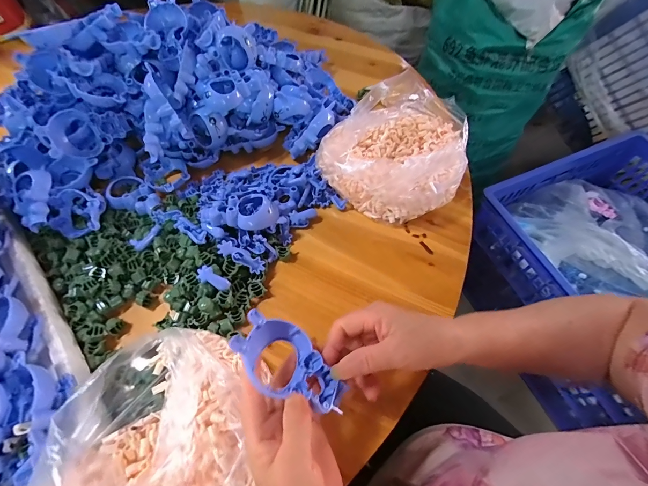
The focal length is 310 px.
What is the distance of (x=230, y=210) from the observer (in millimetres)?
376

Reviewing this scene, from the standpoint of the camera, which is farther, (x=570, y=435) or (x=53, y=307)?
(x=53, y=307)

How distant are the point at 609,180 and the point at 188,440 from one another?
1478 millimetres

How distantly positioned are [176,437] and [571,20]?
3.765 ft

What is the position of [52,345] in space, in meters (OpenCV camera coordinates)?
(-0.271, 0.102, 0.306)

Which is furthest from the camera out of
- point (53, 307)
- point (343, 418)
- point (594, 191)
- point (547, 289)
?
point (594, 191)

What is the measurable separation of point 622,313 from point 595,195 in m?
0.962

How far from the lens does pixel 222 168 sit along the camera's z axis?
499 mm

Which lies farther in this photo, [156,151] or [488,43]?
[488,43]

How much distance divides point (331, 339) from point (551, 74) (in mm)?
998

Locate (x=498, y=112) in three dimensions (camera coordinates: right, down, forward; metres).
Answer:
(0.530, -0.395, 0.930)

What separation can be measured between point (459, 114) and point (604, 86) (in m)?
1.091

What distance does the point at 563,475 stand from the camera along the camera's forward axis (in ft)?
0.708

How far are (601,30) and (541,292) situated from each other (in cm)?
98.6

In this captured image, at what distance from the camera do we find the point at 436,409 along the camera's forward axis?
465 mm

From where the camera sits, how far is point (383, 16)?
109.8cm

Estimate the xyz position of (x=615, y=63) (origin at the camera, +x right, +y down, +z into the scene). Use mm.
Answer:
(1007, -621, 1061)

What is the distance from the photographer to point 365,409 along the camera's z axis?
0.303 meters

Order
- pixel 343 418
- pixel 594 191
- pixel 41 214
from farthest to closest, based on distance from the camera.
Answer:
1. pixel 594 191
2. pixel 41 214
3. pixel 343 418

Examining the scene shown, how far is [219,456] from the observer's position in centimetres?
25.4

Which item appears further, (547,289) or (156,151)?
(547,289)

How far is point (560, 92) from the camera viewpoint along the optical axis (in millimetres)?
1230

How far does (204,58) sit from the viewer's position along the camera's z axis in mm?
434
